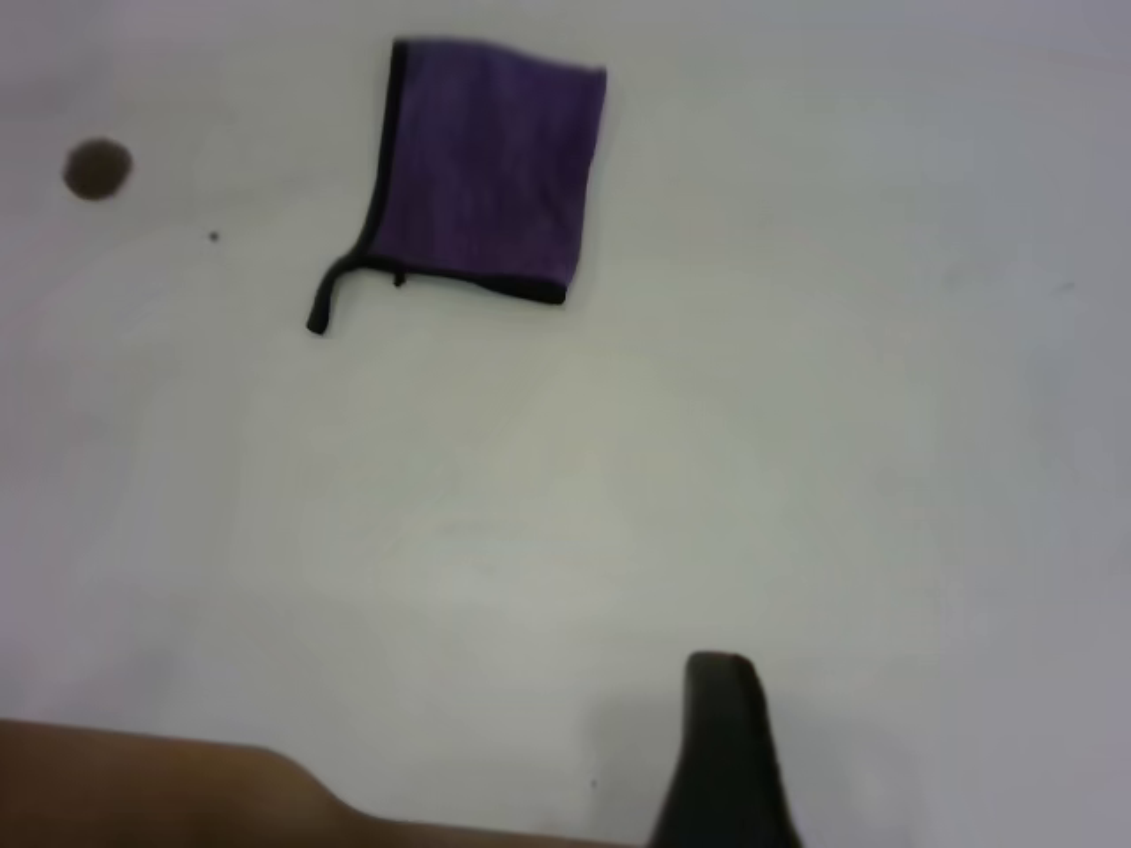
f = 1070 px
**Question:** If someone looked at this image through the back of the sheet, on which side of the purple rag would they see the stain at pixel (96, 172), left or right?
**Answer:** Right.

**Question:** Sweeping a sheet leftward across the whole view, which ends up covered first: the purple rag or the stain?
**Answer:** The purple rag.

